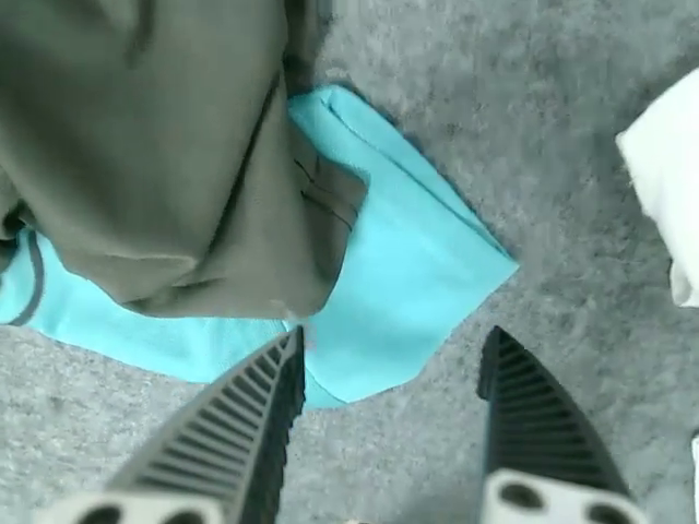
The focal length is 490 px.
Looking at this photo, would you say the folded teal shirt at 416,273 is nearer to the camera than the dark olive shirt at 164,141? Return a boolean.
false
Estimate how far from the lens point 571,391 is.
237 millimeters
Work out how far point 542,275 is from the camera's viewpoint.
215 millimeters
Compare the depth of point 289,343 and point 688,58. Which is farther?
point 688,58
At what distance from the camera does point 536,371 appear?
108 millimeters
